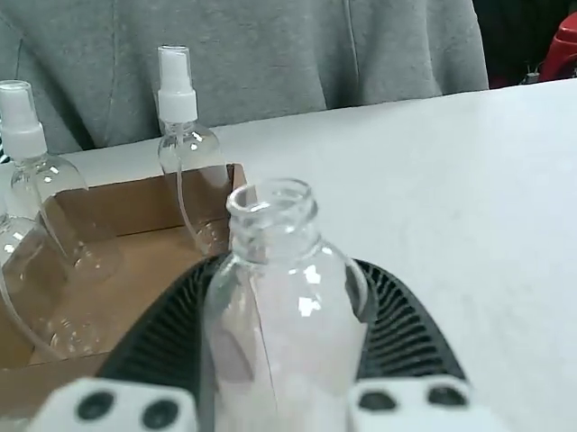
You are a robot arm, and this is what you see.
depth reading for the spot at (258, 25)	45.4 centimetres
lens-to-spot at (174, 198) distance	31.0 centimetres
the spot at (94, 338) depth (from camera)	28.9 centimetres
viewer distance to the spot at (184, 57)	25.4 centimetres
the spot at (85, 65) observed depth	49.3 centimetres
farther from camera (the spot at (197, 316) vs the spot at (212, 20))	the spot at (212, 20)
